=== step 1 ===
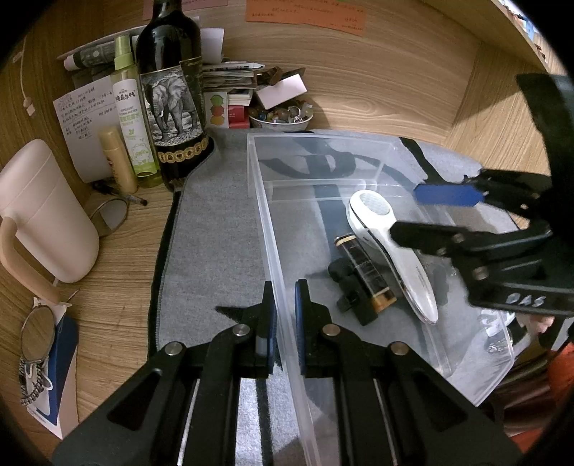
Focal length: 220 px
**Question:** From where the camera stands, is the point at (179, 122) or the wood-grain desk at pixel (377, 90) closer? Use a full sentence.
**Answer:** Of the wood-grain desk at pixel (377, 90) and the point at (179, 122), the one nearer the lens is the point at (179, 122).

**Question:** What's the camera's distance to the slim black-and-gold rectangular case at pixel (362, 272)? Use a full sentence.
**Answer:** From the lens, the slim black-and-gold rectangular case at pixel (362, 272) is about 185 mm away.

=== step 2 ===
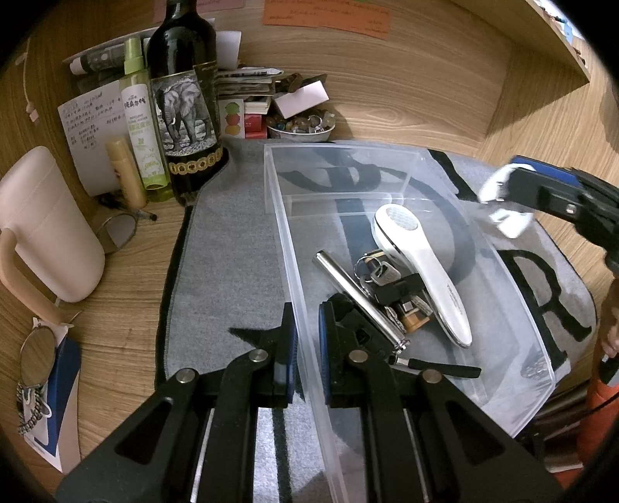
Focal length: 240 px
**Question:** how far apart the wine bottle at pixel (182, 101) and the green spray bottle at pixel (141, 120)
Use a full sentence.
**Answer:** The actual distance between the wine bottle at pixel (182, 101) and the green spray bottle at pixel (141, 120) is close to 70 mm.

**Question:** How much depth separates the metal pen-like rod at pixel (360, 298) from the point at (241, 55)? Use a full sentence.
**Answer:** The camera's distance to the point at (241, 55) is greater than its distance to the metal pen-like rod at pixel (360, 298) by 97 mm.

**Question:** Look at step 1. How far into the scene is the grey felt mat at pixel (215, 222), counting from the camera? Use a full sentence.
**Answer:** The image puts the grey felt mat at pixel (215, 222) at a depth of 220 mm.

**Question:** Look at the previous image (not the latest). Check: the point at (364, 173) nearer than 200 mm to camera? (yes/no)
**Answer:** no

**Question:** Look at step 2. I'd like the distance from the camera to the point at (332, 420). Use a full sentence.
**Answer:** The camera is separated from the point at (332, 420) by 130 mm.

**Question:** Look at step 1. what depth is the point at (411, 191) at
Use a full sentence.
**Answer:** Looking through the camera, the point at (411, 191) is about 200 mm away.

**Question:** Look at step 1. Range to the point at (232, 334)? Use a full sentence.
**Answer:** The point at (232, 334) lies at roughly 75 mm from the camera.

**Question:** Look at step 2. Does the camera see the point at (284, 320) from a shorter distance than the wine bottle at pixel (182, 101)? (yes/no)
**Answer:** yes

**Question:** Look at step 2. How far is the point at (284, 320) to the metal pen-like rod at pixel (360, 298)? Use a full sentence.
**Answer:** The vector from the point at (284, 320) to the metal pen-like rod at pixel (360, 298) has a length of 88 mm.

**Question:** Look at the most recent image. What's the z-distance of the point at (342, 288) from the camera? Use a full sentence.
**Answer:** The estimated depth of the point at (342, 288) from the camera is 183 mm.

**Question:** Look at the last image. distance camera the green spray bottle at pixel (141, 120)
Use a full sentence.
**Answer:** From where the picture was taken, the green spray bottle at pixel (141, 120) is about 180 mm away.

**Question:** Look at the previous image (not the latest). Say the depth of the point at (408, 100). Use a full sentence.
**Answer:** Judging by eye, the point at (408, 100) is 376 mm from the camera.

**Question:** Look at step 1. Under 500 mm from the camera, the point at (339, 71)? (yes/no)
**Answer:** yes

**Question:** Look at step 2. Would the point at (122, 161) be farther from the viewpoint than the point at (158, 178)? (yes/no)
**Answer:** no

